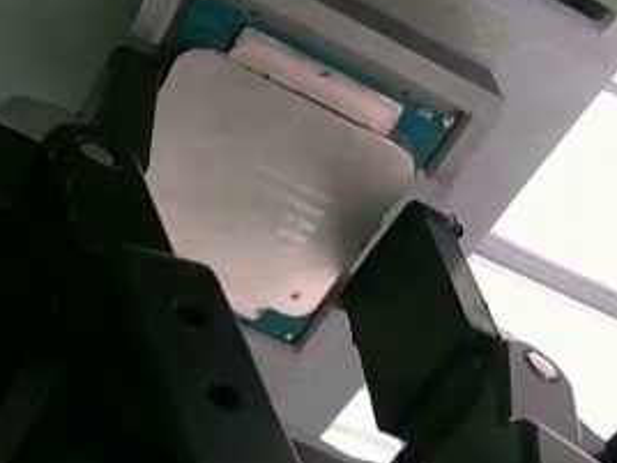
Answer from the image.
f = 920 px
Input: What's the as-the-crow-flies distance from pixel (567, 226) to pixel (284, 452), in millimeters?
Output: 116 millimeters.
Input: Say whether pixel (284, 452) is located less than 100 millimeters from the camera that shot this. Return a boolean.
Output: True
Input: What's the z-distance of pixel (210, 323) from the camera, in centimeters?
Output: 8.9 centimeters.
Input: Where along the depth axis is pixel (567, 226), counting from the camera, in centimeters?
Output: 18.0 centimeters.
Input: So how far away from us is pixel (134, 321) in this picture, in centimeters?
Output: 8.4 centimeters.
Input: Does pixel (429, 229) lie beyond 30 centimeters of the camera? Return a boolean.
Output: False
